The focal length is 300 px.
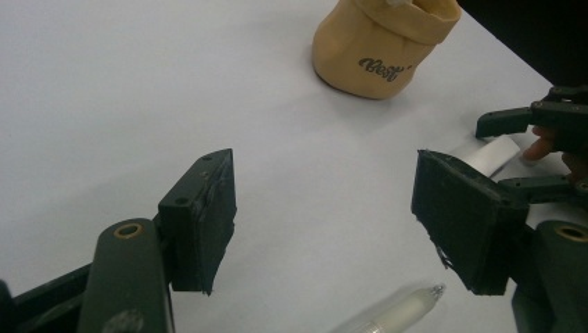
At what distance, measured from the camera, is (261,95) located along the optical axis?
0.207 metres

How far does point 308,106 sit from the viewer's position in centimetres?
21.8

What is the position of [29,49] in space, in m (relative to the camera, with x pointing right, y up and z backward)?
(-0.145, 0.064, -0.164)

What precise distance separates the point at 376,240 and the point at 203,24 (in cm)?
19.7

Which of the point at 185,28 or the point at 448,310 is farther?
the point at 185,28

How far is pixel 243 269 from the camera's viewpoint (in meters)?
0.140

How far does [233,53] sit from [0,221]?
0.162 m

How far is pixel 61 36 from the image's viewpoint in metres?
0.175

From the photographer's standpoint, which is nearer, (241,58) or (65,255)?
(65,255)

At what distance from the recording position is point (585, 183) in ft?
0.672

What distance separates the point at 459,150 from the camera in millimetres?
255

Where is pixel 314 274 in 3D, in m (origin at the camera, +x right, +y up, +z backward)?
(0.010, -0.054, -0.152)

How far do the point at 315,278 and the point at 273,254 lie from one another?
0.079ft

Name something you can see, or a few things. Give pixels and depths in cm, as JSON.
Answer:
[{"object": "tube", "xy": [493, 154], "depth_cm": 23.1}, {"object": "pen", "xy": [395, 312], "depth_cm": 14.8}, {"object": "pouch", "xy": [379, 45], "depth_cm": 20.1}]

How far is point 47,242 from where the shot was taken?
0.119 meters

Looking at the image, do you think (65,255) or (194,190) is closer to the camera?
(194,190)

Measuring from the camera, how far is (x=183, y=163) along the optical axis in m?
0.159

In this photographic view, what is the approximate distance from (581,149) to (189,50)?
31.6 cm
